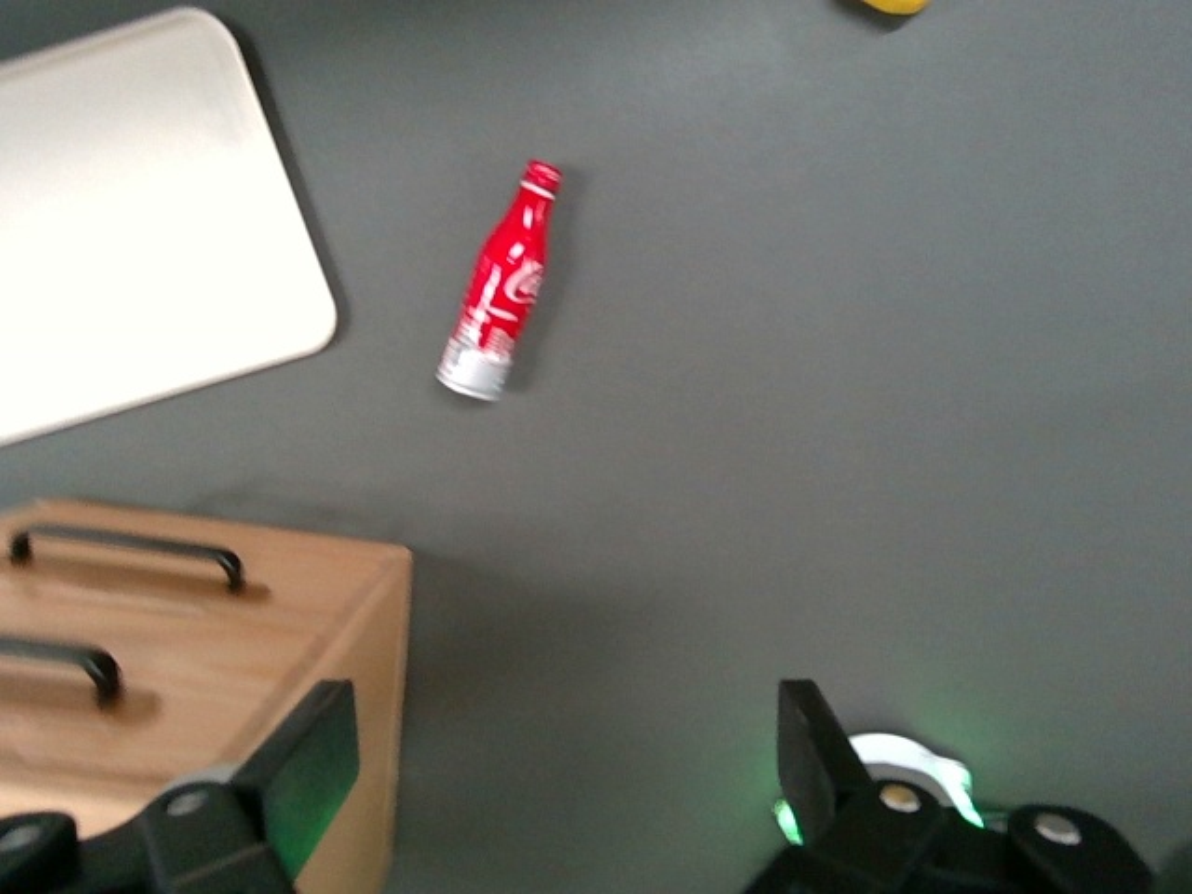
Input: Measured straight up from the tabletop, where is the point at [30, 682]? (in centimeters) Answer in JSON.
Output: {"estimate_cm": 25.7}
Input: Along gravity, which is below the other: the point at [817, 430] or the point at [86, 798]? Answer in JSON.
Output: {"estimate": "point at [817, 430]"}
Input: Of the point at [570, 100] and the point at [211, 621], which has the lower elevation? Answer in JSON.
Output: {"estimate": "point at [570, 100]"}
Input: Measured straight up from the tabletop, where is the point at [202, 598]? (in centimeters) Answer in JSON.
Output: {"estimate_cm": 14.1}
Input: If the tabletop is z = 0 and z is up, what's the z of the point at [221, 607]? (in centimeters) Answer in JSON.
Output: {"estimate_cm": 14.9}
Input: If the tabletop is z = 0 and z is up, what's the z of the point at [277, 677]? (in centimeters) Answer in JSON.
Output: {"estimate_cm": 22.1}
